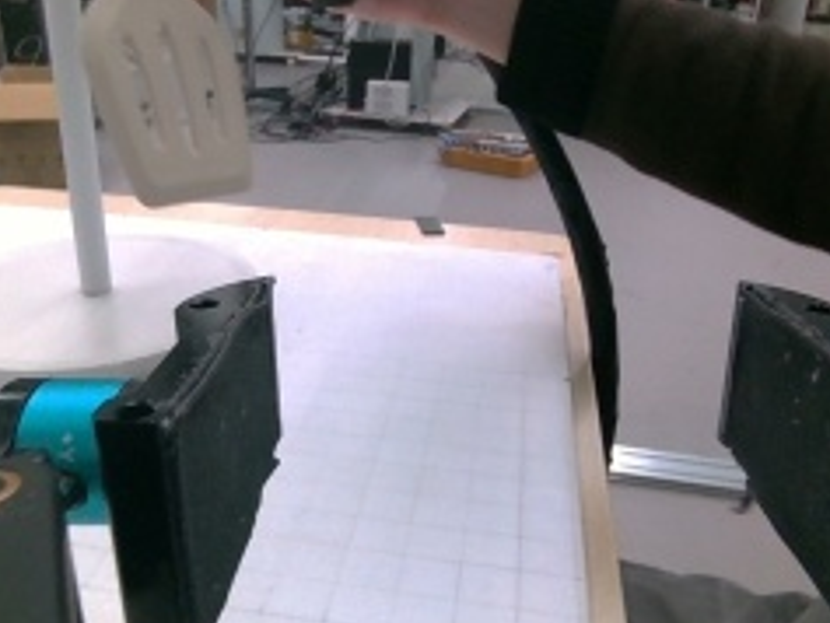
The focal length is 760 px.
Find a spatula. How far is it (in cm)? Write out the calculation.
Location: (155, 43)
Edge pixels: (84, 58), (216, 25)
Apparent size = √((216 − 84)² + (58 − 25)²) = 136 px
Real size ≈ 6.0 cm
Depth = focal length × real size ÷ apparent size = 760 × 6.0 ÷ 136 = 33.5 cm
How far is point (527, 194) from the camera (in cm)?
288.6
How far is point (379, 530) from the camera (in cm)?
32.9
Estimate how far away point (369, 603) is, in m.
0.29
